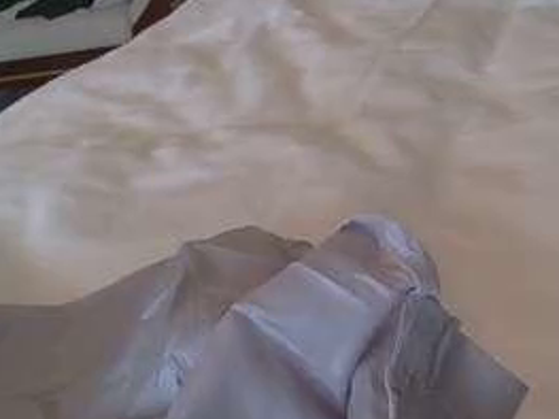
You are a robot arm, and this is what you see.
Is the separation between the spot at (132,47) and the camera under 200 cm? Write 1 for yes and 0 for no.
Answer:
1
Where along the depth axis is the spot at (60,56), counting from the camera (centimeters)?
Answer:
319.4 cm
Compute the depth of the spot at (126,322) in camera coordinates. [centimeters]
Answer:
34.4 cm
